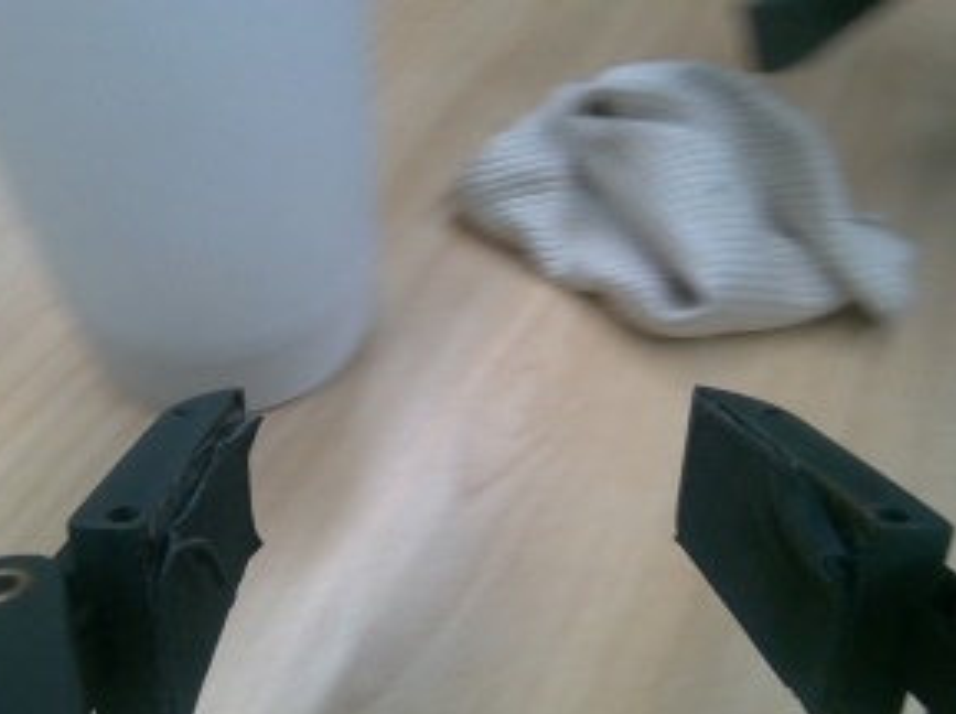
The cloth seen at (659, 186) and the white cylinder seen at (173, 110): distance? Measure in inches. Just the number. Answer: 5.7
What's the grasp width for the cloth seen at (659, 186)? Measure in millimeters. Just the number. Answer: 113
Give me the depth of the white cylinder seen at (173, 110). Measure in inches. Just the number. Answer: 4.7
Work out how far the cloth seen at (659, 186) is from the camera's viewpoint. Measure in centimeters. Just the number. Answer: 20.6
